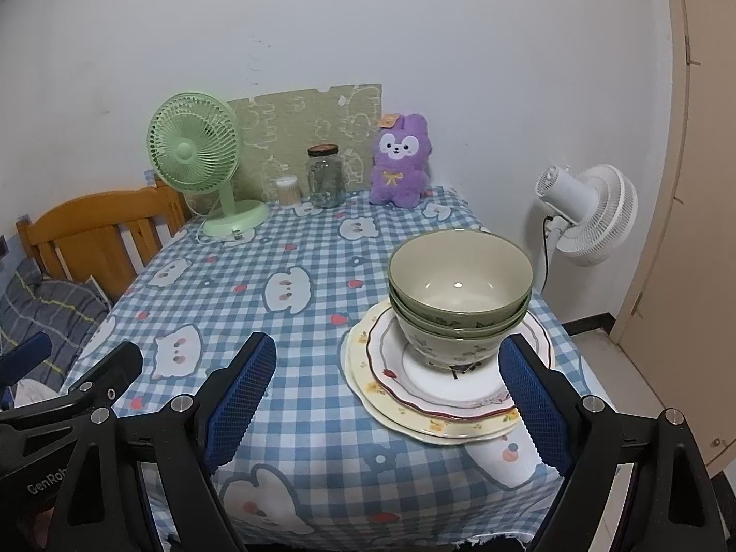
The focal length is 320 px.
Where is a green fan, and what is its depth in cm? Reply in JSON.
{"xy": [192, 132], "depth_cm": 48.2}
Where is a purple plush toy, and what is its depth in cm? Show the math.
Location: (402, 151)
Edge pixels: (374, 157), (425, 162)
Apparent size = sqrt((425 - 374)^2 + (162 - 157)^2) = 51 px
Physical size: about 11.8 cm
Depth = focal length * physical size / apparent size = 320 * 11.8 / 51 = 74.0 cm
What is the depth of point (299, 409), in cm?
28.2
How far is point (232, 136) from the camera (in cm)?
52.6
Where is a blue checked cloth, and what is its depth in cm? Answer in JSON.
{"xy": [315, 474], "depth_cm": 22.1}
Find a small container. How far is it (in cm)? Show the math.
Location: (327, 186)
Edge pixels: (323, 144), (328, 208)
Apparent size = sqrt((328 - 323)^2 + (208 - 144)^2) = 64 px
Physical size: about 14.9 cm
Depth = focal length * physical size / apparent size = 320 * 14.9 / 64 = 74.5 cm
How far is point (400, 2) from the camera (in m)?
0.591
